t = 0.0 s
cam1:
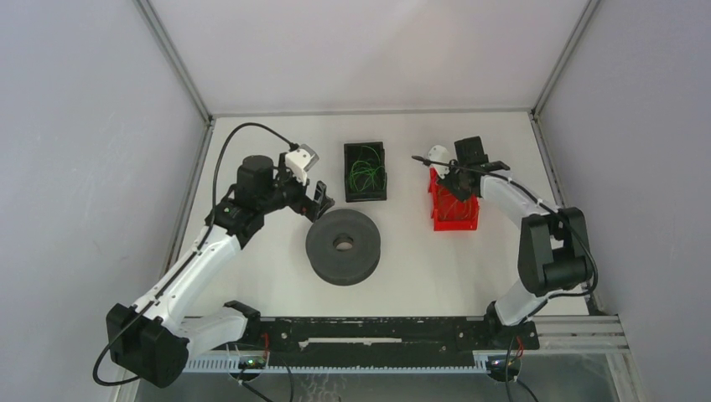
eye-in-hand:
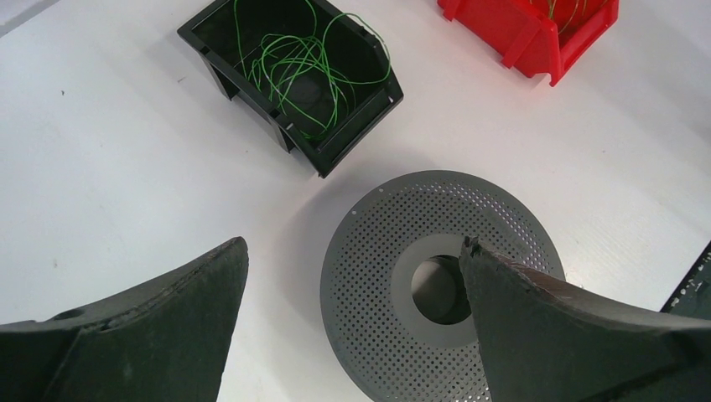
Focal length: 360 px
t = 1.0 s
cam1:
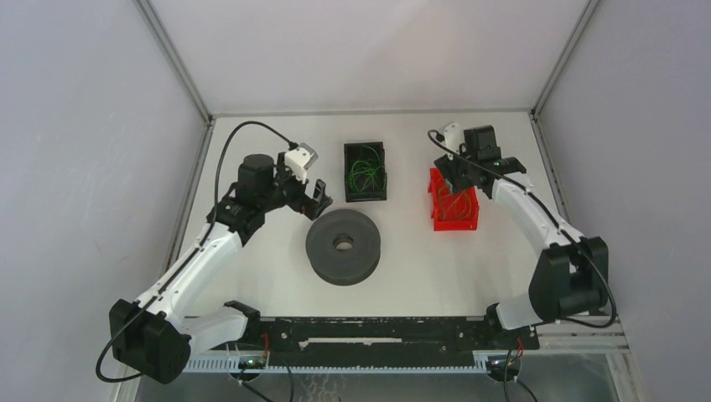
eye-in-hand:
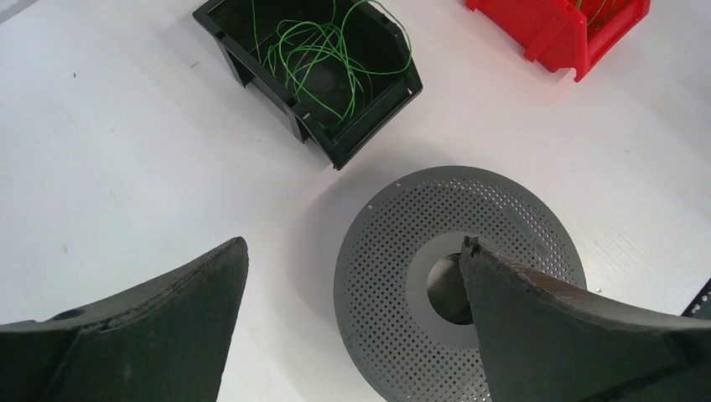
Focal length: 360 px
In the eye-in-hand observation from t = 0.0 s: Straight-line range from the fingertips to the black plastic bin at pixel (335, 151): 20.5 cm.
